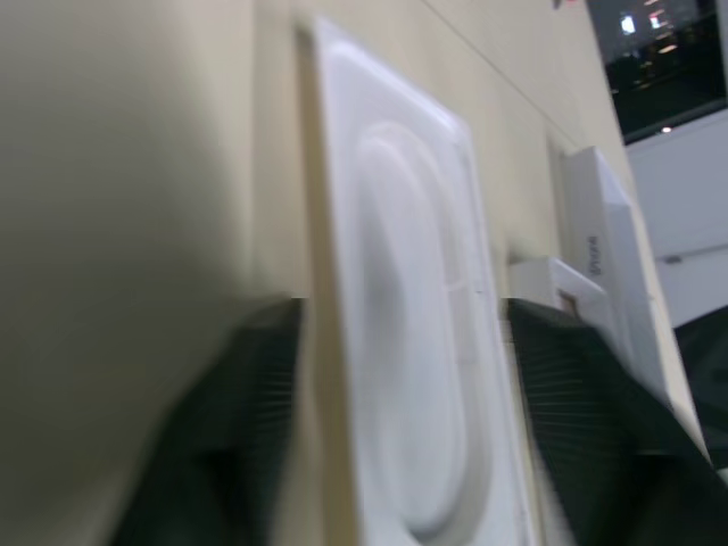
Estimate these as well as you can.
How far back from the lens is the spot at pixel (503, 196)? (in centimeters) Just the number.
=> 23.8
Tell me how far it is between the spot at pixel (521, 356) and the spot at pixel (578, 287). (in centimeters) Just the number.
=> 19.1
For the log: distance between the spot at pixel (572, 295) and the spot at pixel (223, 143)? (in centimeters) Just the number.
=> 23.5
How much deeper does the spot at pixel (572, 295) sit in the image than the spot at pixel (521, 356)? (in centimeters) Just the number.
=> 17.6
